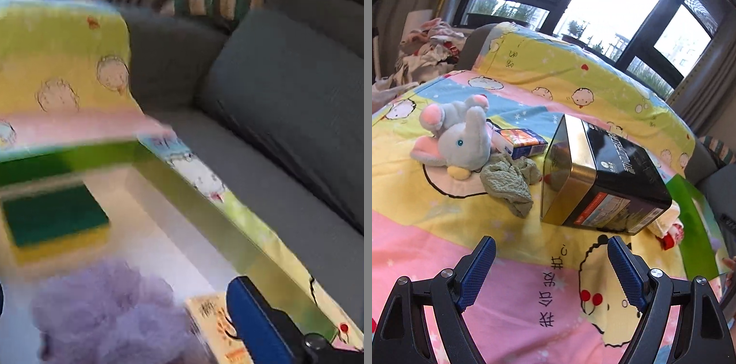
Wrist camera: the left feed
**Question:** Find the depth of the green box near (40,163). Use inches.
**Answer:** Approx. 9.2 in.

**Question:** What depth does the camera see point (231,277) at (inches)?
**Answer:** Approx. 9.6 in.

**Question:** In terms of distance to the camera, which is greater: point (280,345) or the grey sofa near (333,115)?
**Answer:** The grey sofa near (333,115).

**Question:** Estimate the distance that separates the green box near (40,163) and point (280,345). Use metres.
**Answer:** Approx. 0.229 m.

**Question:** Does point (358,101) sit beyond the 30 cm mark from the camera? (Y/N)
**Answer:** Y.

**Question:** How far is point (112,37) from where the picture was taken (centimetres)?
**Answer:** Approx. 52.0 cm.

